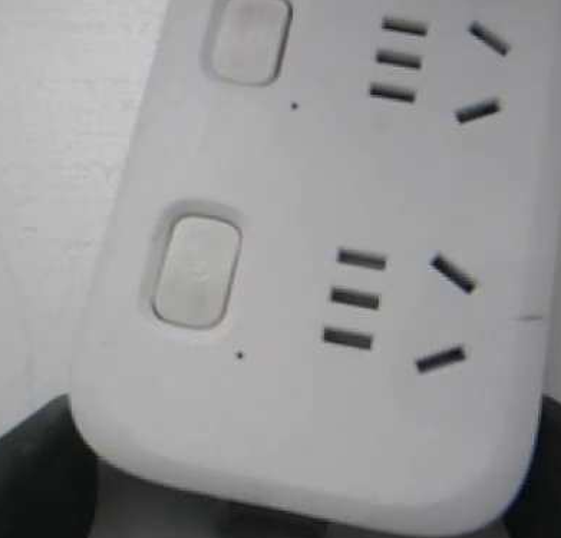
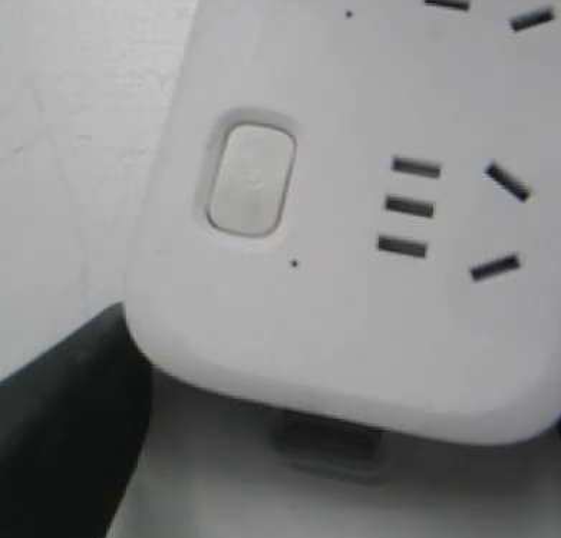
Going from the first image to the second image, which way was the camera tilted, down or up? Down.
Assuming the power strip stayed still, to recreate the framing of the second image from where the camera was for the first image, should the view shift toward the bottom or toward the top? Toward the bottom.
